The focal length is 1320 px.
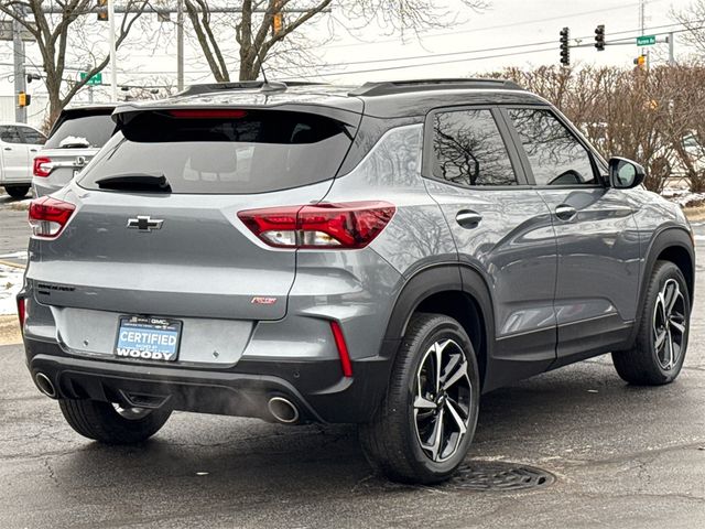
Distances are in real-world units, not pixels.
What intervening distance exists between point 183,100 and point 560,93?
1869 cm

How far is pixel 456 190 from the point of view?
5.99 metres

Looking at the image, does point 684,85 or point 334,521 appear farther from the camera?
point 684,85

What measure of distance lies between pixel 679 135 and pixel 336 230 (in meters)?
19.8

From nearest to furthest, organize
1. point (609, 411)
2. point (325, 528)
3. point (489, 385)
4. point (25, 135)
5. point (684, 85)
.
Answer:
point (325, 528) < point (489, 385) < point (609, 411) < point (684, 85) < point (25, 135)

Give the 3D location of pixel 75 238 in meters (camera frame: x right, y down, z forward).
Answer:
(-1.19, -0.11, 5.67)

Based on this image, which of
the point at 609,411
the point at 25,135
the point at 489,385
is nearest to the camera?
the point at 489,385

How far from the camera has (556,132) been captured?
7000mm

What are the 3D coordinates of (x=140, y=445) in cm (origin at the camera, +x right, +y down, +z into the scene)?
(-106, 91, 661)

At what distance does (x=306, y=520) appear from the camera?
5203 millimetres

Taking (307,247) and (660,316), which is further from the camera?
(660,316)

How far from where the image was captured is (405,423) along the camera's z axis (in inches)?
215

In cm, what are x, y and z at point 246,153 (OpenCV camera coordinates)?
(-44, -46, 550)

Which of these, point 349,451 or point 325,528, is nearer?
point 325,528

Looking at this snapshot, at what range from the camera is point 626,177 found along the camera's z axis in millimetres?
7160

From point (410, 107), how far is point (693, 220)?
1776 cm

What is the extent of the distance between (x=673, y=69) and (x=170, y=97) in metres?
19.9

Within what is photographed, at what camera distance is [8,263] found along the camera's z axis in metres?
15.6

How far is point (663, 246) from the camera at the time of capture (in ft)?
25.1

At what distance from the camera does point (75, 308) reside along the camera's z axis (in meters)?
5.62

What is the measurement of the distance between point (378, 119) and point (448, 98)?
25.9 inches

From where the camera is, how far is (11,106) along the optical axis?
68.1m

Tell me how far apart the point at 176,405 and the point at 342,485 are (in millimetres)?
845
